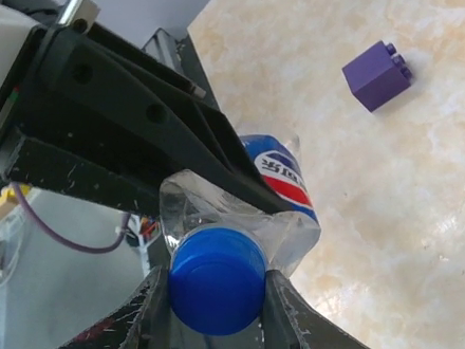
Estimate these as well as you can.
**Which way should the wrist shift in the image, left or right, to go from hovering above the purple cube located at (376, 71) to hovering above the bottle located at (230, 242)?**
left

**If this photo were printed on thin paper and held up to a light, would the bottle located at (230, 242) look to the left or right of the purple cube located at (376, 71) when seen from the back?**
right

